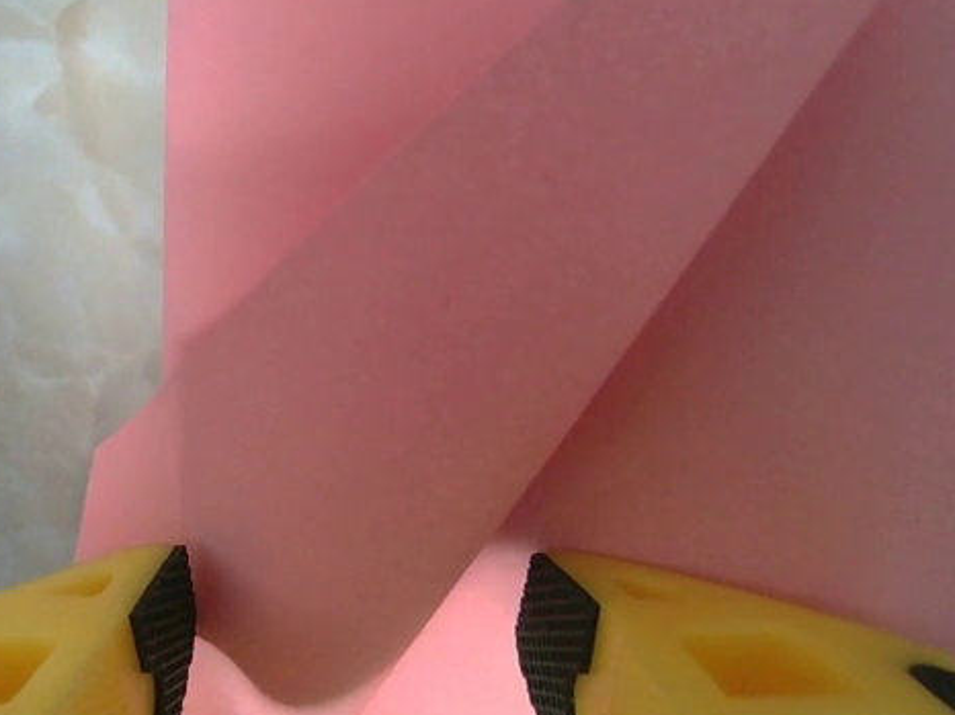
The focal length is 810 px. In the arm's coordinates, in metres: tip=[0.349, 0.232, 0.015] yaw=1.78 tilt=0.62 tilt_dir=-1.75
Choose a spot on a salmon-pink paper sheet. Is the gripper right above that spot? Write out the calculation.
Salmon-pink paper sheet: at (468, 148)
Spot straight below the gripper: (370, 583)
Gap right in the picture ~ 0.012 m
Gap up in the picture ~ 0.050 m
Picture right, in the arm's axes = (cos(yaw), sin(yaw)) = (cos(1.78), sin(1.78)) = (-0.208, 0.978)
Picture up, in the arm's axes = (-sin(yaw), cos(yaw)) = (-0.978, -0.208)
Move = gap right * picture right + gap up * picture up = 0.012 * (-0.208, 0.978) + 0.050 * (-0.978, -0.208) = (-0.051, 0.001) m
Goal = tip + move = (0.349, 0.232) + (-0.051, 0.001) = (0.298, 0.233) m
Distance to move = sqrt((-0.051)**2 + 0.001**2) = 0.051 m
Lined up (within 0.02 m)? 0.051 >= 0.02, so no
